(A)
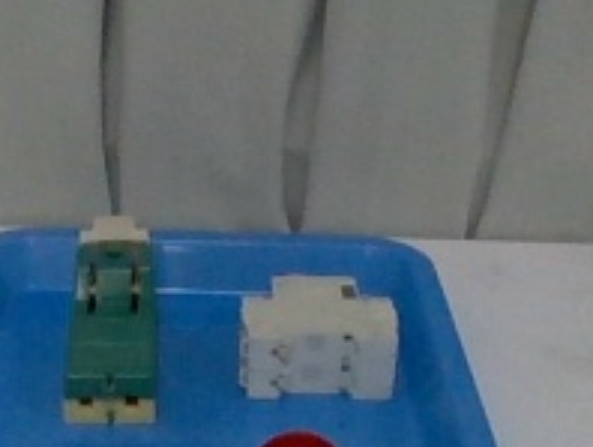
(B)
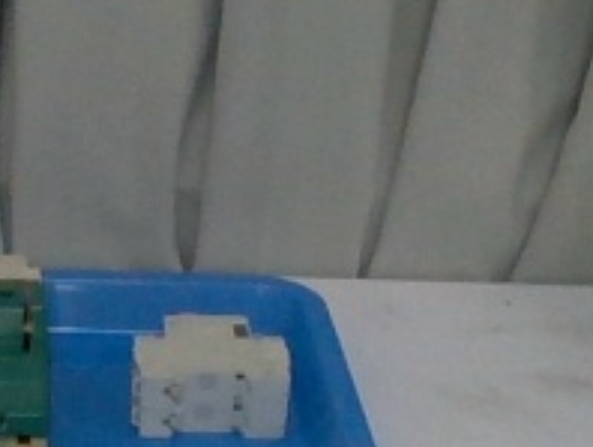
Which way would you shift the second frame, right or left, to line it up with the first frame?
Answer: right
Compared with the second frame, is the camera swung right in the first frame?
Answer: no
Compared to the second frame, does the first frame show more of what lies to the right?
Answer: no
